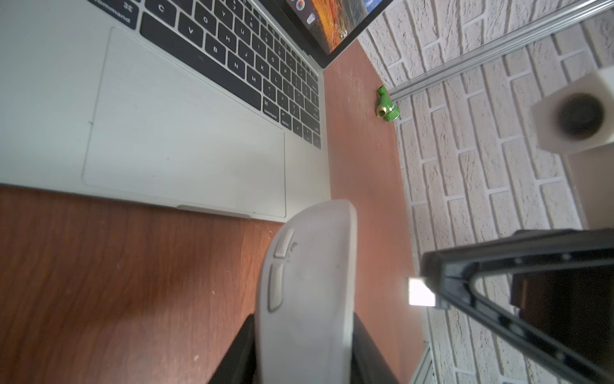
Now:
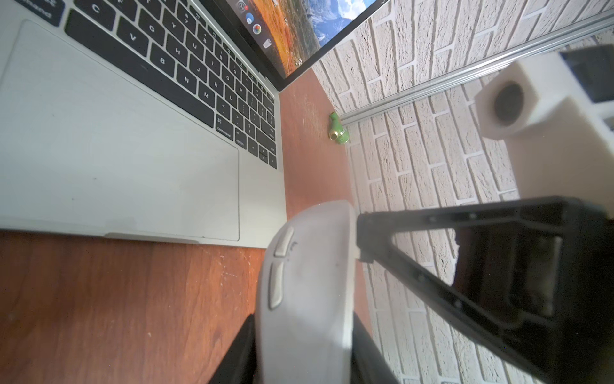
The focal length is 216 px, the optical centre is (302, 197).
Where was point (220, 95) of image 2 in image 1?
[266, 78]
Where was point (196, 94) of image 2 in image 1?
[244, 79]
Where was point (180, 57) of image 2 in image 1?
[230, 44]
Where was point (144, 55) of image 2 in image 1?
[200, 45]
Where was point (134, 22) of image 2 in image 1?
[191, 16]
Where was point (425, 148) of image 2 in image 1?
[495, 120]
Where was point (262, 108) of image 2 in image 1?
[306, 87]
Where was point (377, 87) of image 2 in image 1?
[435, 52]
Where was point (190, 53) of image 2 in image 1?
[238, 39]
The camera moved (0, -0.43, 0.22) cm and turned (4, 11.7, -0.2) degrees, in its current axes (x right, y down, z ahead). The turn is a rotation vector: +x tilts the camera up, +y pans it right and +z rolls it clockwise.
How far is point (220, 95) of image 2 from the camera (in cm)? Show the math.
Match in image 1: (266, 78)
Lens distortion: small, but non-square pixels can throw off triangulation
Depth ≈ 20.9 cm
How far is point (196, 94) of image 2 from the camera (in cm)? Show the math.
Match in image 1: (244, 79)
Lens distortion: small, but non-square pixels can throw off triangulation
Depth ≈ 18.2 cm
